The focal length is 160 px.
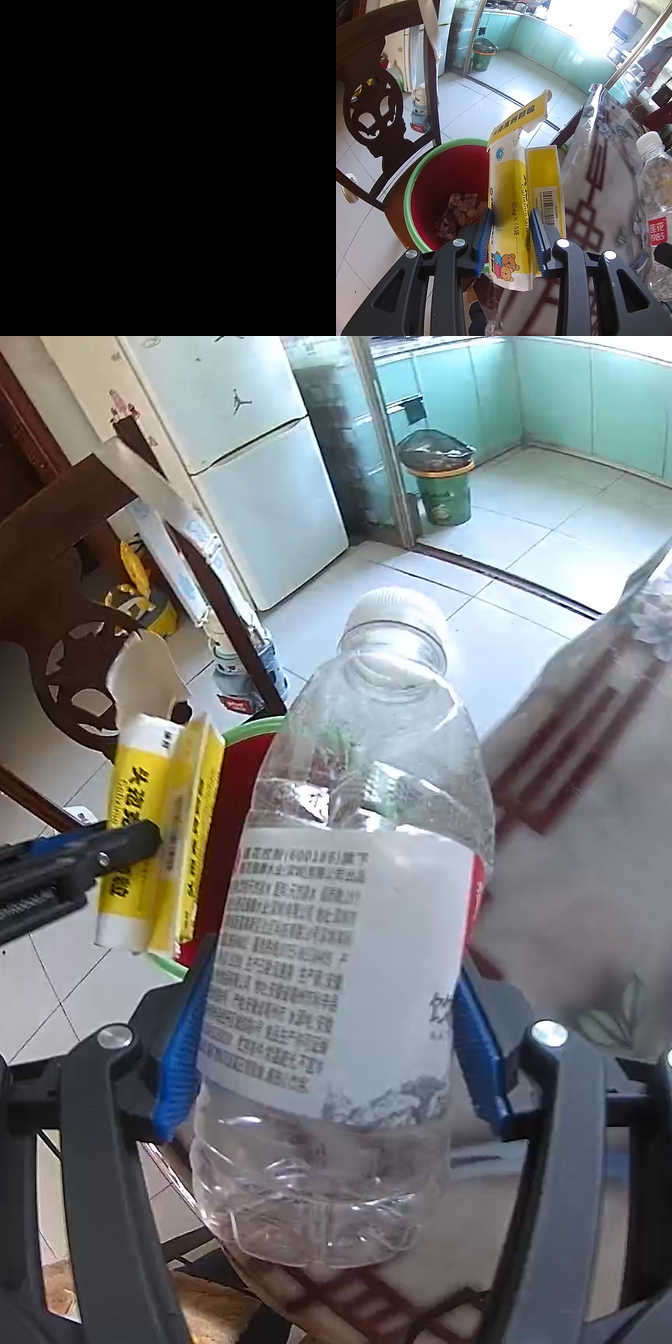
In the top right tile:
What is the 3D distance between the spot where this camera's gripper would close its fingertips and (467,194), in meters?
0.328

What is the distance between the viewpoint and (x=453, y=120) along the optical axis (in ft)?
3.857

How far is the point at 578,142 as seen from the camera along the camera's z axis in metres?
0.321

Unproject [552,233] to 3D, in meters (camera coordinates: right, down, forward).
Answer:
(0.029, 0.039, 0.085)

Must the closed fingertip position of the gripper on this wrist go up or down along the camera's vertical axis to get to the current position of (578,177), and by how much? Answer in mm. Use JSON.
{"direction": "up", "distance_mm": 25}

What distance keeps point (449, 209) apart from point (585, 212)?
13.63 inches

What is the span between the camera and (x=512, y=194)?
10.8 centimetres

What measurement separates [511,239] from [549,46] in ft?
9.067

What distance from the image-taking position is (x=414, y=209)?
0.242 meters

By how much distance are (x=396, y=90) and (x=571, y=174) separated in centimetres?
43.6

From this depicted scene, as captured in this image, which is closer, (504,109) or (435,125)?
(435,125)

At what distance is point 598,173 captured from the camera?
0.272 metres

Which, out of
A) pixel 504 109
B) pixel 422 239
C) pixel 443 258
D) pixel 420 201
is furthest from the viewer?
pixel 504 109

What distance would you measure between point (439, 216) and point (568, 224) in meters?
0.330

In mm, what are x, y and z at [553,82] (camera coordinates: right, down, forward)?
(696, -1245, 1986)

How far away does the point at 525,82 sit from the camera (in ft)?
5.717

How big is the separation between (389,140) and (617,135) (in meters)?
0.654

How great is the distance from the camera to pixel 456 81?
4.673 ft

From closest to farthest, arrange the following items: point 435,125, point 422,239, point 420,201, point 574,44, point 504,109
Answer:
1. point 422,239
2. point 420,201
3. point 435,125
4. point 504,109
5. point 574,44

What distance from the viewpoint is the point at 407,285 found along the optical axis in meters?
0.043

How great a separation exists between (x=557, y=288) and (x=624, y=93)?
132.8 cm

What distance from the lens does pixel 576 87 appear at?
2196 mm

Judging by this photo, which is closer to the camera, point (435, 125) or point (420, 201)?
point (420, 201)

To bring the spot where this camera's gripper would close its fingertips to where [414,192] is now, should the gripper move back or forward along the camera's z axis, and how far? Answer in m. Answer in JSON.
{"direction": "forward", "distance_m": 0.124}

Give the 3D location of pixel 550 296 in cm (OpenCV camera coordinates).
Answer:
(5.7, 16.1, 14.4)

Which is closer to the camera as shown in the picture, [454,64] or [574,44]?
[454,64]

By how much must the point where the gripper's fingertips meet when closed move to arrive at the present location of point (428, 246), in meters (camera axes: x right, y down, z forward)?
(-0.124, 0.079, 0.074)
